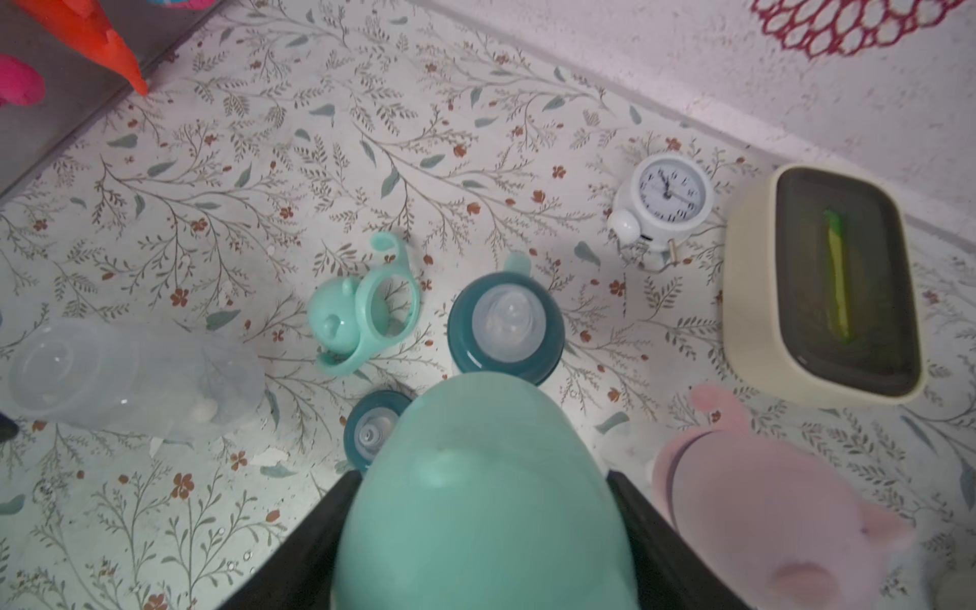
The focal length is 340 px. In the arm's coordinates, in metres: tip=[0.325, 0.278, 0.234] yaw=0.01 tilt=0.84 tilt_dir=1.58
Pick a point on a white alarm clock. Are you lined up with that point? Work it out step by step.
White alarm clock: at (662, 202)
Spot straight below the gripper: (484, 459)
Gap right in the picture ≈ 0.178 m
Gap up in the picture ≈ 0.226 m
Picture right, in the arm's axes = (cos(yaw), sin(yaw)) = (cos(0.01), sin(0.01)) = (1.000, 0.010)
Picture up, in the arm's axes = (-sin(yaw), cos(yaw)) = (-0.010, 1.000)
Move = gap right × picture right + gap up × picture up = 0.178 × (1.000, 0.010) + 0.226 × (-0.010, 1.000) = (0.176, 0.228) m
New position = tip + move = (0.325, 0.278) + (0.176, 0.228) = (0.501, 0.506) m
Distance to move = √(0.176² + 0.228²) = 0.288 m
Lined up (within 0.02 m)? 0.288 ≥ 0.02, so no
